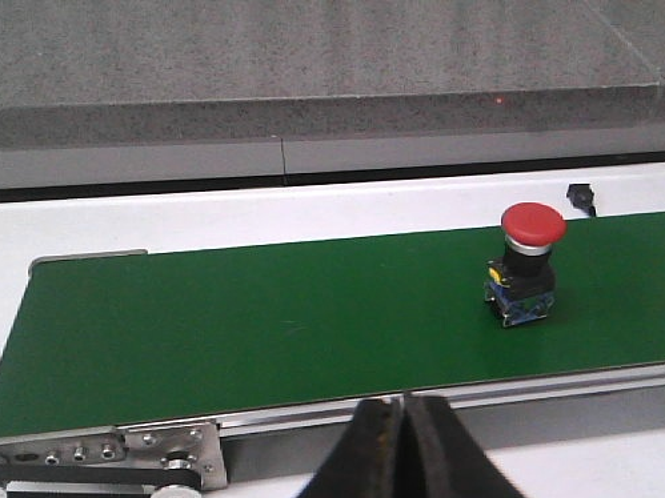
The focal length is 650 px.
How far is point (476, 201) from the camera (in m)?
0.646
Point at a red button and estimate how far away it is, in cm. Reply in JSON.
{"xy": [532, 223], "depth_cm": 38.0}
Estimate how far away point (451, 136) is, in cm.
65.3
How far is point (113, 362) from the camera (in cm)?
39.4
